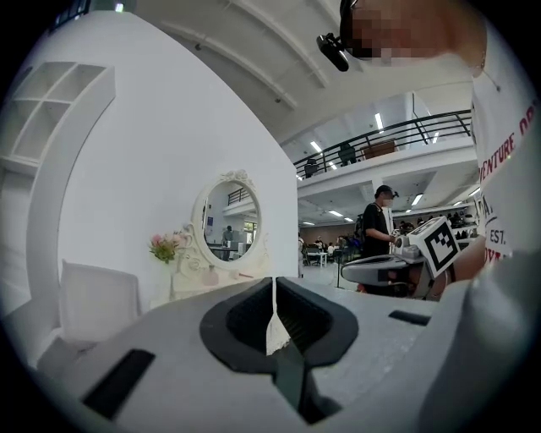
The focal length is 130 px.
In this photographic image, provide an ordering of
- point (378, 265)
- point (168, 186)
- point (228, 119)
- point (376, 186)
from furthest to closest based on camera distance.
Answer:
1. point (376, 186)
2. point (228, 119)
3. point (168, 186)
4. point (378, 265)

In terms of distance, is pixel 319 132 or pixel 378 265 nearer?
pixel 378 265

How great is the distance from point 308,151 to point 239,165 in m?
5.203

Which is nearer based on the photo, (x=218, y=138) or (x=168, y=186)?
(x=168, y=186)

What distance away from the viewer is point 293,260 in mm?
1324

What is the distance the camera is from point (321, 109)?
3.321 meters

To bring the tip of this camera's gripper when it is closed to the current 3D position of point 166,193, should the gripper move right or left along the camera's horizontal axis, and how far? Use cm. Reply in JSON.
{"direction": "left", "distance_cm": 59.5}

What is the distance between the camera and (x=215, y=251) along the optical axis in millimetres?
775

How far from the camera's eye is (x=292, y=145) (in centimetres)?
488.8

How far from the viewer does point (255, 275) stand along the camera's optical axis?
92.8cm

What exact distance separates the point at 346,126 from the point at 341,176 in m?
2.514

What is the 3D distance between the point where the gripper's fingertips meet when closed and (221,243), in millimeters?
793

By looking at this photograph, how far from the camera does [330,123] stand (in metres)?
3.703

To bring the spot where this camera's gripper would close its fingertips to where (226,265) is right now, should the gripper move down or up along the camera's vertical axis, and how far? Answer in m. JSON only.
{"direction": "down", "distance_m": 0.270}

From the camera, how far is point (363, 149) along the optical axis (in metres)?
2.738

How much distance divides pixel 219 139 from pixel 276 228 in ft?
2.912

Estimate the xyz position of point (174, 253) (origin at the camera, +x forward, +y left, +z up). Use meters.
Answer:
(0.519, 0.470, -0.182)

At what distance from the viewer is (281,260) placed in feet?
3.836

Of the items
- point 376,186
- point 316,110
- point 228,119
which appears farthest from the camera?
point 316,110

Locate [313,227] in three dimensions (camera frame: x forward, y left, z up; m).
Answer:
(6.746, -2.261, -0.662)

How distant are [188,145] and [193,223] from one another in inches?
20.12

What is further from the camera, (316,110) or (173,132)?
(316,110)

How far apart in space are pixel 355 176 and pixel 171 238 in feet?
11.265

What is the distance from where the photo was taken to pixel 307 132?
3963 mm

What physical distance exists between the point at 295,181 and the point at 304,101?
412.7 cm

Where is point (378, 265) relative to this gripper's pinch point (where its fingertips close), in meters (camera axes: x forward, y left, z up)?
(0.050, -0.161, -0.025)

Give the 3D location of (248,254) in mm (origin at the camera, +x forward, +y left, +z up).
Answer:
(929, 177, -296)
